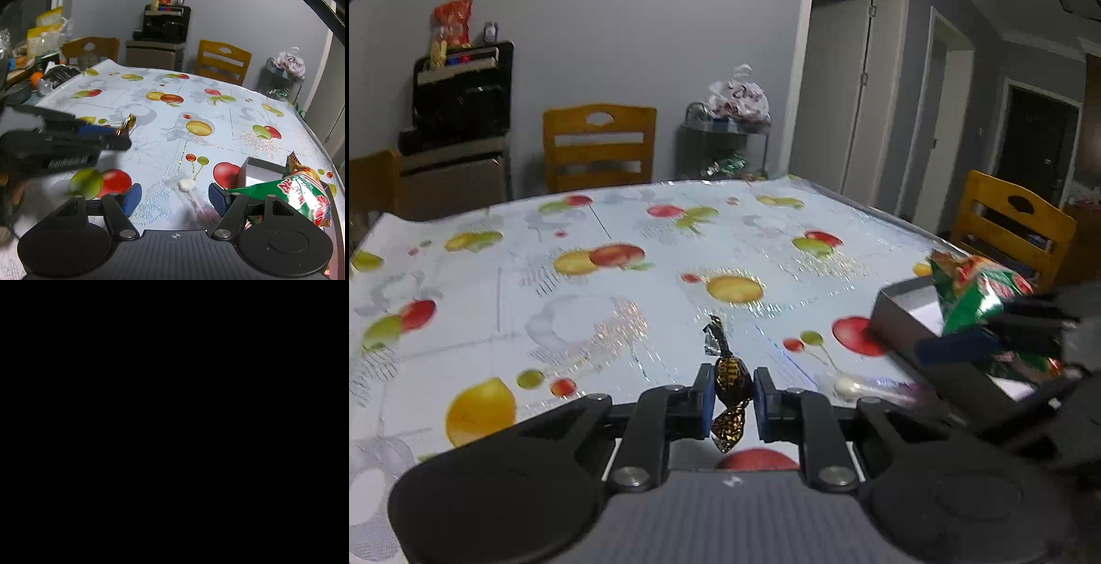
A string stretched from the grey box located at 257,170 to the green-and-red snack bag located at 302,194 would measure 0.109 m.
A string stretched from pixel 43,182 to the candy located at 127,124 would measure 0.164 m.
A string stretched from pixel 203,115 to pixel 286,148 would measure 0.219 m.
